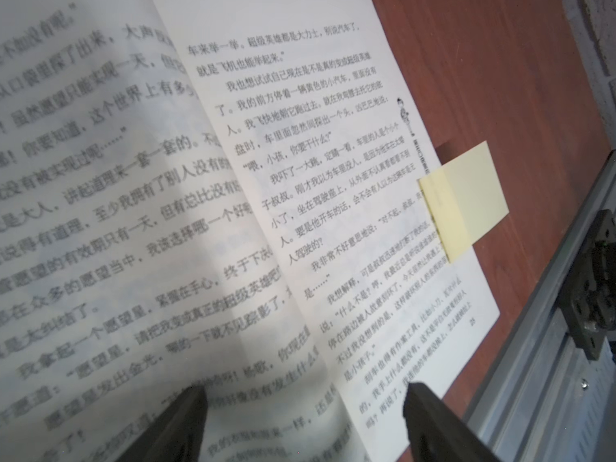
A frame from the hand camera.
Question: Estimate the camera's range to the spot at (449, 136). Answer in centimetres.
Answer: 20.3 cm.

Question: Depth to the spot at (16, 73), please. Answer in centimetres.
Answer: 8.4 cm.

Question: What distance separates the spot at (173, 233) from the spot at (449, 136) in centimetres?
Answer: 19.9 cm.

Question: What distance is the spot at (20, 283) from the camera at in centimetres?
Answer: 8.1 cm.

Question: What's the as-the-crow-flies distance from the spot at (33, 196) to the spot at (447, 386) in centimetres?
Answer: 21.3 cm.

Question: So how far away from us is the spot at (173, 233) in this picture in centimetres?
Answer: 9.0 cm.

